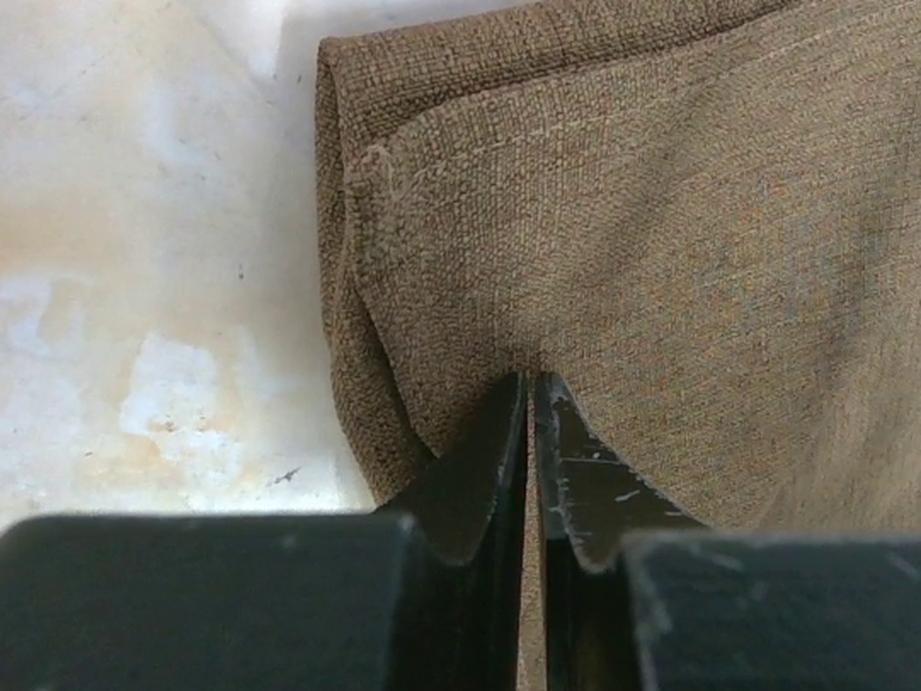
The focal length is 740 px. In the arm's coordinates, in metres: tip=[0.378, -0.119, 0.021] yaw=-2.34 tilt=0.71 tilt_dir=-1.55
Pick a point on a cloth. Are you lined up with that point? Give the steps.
Cloth: at (697, 184)
Spot straight below the gripper: (516, 379)
Offset right in the image ≈ 0.035 m
Offset up in the image ≈ 0.039 m
Image right, in the arm's axes = (cos(yaw), sin(yaw)) = (cos(-2.34), sin(-2.34)) = (-0.696, -0.718)
Image up, in the arm's axes = (-sin(yaw), cos(yaw)) = (0.718, -0.696)
Move = offset right × image right + offset up × image up = 0.035 × (-0.696, -0.718) + 0.039 × (0.718, -0.696) = (0.004, -0.052) m
New position = tip + move = (0.378, -0.119) + (0.004, -0.052) = (0.382, -0.171) m
Distance to move = √(0.004² + (-0.052)²) = 0.052 m
Lined up (within 0.02 m)? 0.052 ≥ 0.02, so no
